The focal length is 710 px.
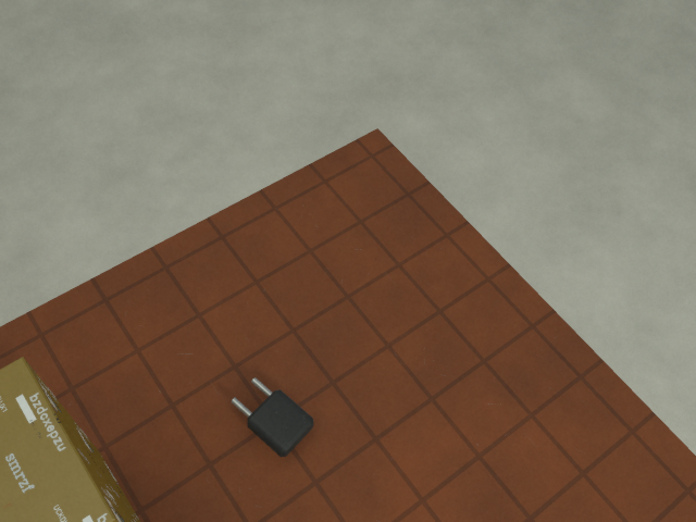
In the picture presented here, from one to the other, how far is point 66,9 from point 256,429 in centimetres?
45.8

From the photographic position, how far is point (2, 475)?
0.297 m

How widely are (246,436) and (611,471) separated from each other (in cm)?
24.1

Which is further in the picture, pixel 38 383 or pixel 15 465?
pixel 38 383

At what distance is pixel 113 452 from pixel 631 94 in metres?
0.535

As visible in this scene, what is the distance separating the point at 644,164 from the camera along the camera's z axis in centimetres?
61.1

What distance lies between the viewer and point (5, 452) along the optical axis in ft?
0.991

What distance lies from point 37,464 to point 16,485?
0.43 inches

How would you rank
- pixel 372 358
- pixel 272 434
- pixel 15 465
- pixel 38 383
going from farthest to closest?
pixel 372 358, pixel 272 434, pixel 38 383, pixel 15 465

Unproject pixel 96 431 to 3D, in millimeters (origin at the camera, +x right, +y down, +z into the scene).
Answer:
(-164, 111, 462)

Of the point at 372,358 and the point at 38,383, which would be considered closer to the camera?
the point at 38,383

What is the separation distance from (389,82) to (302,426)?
33.6 centimetres

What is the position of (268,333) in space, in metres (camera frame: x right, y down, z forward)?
(-0.057, 0.052, 0.506)

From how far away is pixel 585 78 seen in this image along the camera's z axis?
0.663 metres

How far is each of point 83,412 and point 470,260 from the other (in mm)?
298

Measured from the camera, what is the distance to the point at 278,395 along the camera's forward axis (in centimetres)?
46.7

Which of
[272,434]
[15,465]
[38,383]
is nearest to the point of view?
[15,465]

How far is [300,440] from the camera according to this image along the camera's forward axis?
0.464 metres

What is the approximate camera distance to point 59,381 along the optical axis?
18.85 inches

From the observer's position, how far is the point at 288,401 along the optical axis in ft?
1.525

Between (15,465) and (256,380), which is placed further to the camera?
(256,380)

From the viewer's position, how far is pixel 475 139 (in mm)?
615

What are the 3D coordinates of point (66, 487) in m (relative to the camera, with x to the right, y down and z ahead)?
(-0.117, 0.094, 0.296)
